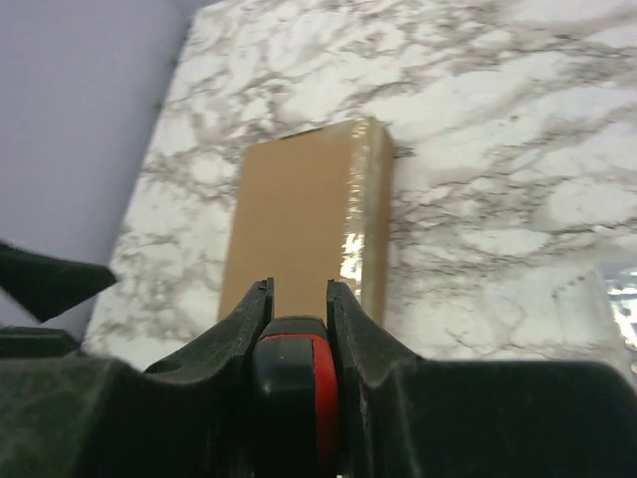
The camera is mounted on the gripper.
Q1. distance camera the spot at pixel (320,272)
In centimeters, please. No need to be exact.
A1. The camera is 38 centimeters from the spot at pixel (320,272).

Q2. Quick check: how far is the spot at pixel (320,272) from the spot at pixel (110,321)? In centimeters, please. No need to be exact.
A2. Looks like 47 centimeters.

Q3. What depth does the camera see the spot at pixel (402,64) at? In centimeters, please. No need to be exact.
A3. Estimated at 48 centimeters.

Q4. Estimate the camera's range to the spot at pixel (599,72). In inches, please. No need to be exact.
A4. It's 14 inches away.

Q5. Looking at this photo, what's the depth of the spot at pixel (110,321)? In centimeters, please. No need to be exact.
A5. I'd say 67 centimeters.

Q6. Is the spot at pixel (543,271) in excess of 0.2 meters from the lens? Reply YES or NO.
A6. YES

